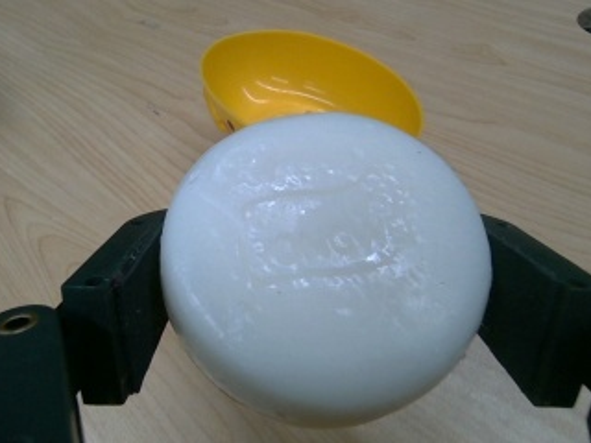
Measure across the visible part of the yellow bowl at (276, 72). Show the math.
Actual size ≈ 10.1 cm
Edges: (203, 80), (404, 84)
Size in pixels = √((404 - 203)² + (84 - 80)²) = 201 px
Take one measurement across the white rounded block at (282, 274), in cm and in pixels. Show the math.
Actual size ≈ 6.3 cm
Edges: (165, 287), (488, 252)
Size in pixels = √((488 - 165)² + (287 - 252)²) = 325 px
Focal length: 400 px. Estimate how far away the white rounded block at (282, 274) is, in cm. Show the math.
Distance = focal length · actual size / size in pixels = 400 · 6.3 / 325 = 7.8 cm
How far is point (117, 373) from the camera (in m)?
0.069
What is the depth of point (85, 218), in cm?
22.9
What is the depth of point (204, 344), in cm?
7.1
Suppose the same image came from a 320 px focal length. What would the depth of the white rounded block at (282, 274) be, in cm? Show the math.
Distance = focal length · actual size / size in pixels = 320 · 6.3 / 325 = 6.2 cm
